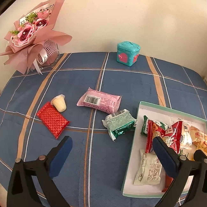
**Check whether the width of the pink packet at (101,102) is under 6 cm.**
Yep.

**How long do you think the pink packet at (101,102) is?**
10.6 cm.

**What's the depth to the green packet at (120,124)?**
20.5 cm.

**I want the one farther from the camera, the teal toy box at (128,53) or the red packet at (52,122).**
The teal toy box.

